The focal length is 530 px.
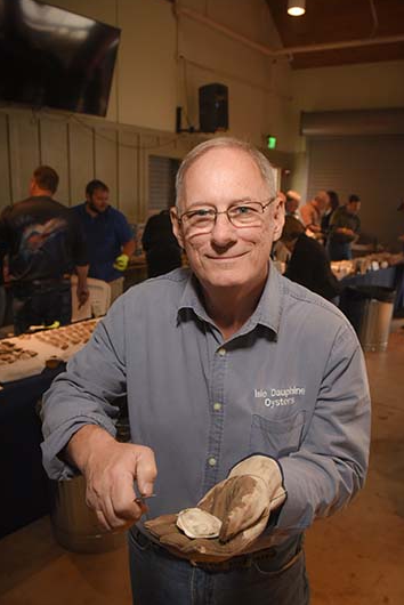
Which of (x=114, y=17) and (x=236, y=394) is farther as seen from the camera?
(x=114, y=17)

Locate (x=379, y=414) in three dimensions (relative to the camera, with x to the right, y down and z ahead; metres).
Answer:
(1.50, 0.95, 4.42)

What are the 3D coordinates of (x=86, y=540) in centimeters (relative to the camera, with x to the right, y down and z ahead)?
(-58, 119, 261)

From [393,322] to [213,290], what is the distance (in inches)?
285

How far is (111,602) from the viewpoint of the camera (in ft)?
7.53

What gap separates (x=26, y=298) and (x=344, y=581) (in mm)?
2818

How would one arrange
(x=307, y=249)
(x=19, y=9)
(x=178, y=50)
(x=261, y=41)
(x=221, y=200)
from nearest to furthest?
(x=221, y=200) → (x=307, y=249) → (x=19, y=9) → (x=178, y=50) → (x=261, y=41)

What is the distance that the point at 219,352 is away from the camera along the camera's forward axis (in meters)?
1.17

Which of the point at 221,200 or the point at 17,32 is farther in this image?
the point at 17,32

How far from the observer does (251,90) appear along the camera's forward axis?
10071 millimetres

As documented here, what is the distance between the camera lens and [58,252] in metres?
3.98

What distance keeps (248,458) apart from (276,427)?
0.36 feet

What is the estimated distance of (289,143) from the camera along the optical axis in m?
11.4

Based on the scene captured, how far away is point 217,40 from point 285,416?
9.08 meters

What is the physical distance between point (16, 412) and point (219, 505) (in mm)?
1861

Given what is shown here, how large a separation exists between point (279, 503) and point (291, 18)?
10609 millimetres

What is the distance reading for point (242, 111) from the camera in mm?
9901

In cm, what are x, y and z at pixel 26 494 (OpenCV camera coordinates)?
(-92, 101, 277)

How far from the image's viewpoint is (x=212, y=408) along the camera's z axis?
3.79 feet

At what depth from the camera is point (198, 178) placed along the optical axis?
1.11m

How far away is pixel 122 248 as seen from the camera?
5603 mm

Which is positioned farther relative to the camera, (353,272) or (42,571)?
(353,272)

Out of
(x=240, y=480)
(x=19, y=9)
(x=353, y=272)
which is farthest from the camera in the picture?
(x=353, y=272)
